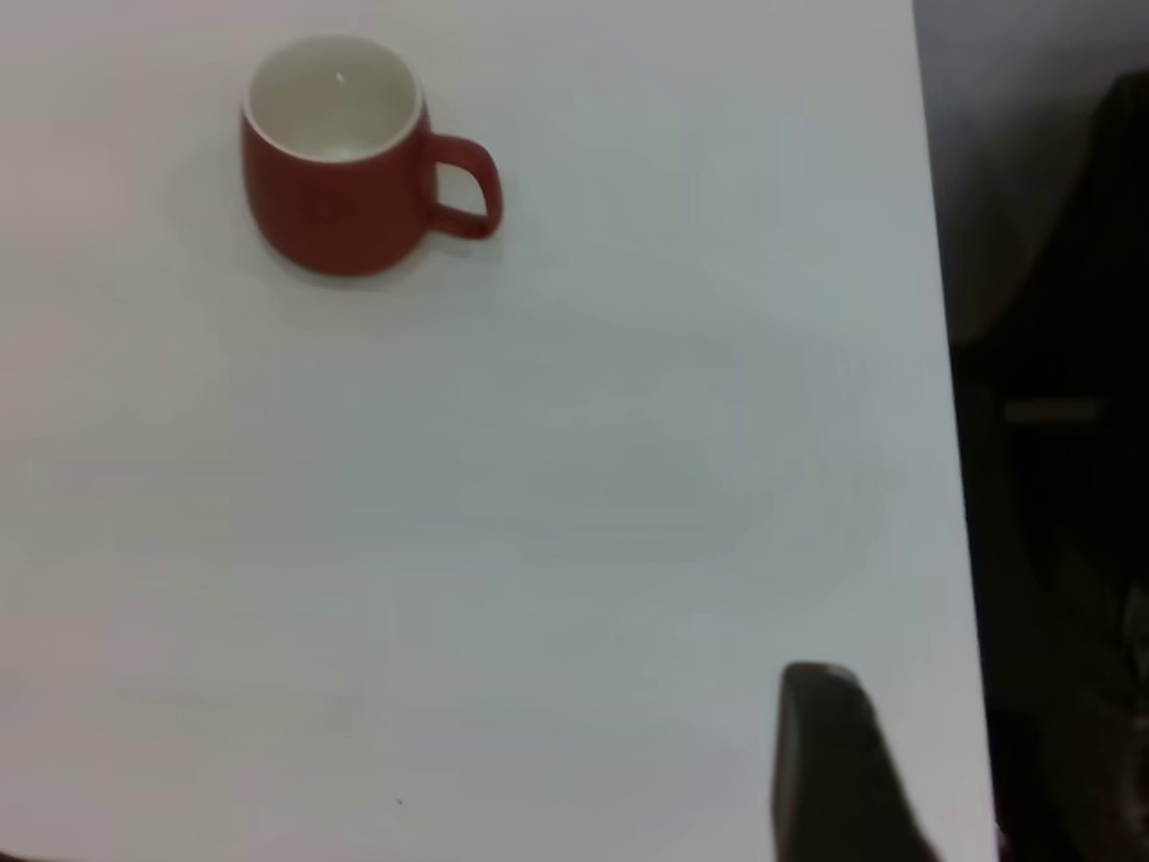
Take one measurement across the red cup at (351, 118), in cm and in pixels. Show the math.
Real span ≈ 10.8 cm
Opposite edges: (326, 36), (396, 261)
Span in the image = √((396 - 326)² + (261 - 36)²) = 236 px
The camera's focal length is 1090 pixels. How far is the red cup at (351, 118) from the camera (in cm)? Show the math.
Distance from the camera = focal length × real span / span in the image = 1090 × 10.8 / 236 = 49.9 cm
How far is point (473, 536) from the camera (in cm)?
49.0
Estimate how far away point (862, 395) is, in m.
0.545
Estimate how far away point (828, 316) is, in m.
0.564
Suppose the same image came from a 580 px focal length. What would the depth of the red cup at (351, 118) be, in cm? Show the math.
Distance from the camera = focal length × real span / span in the image = 580 × 10.8 / 236 = 26.5 cm
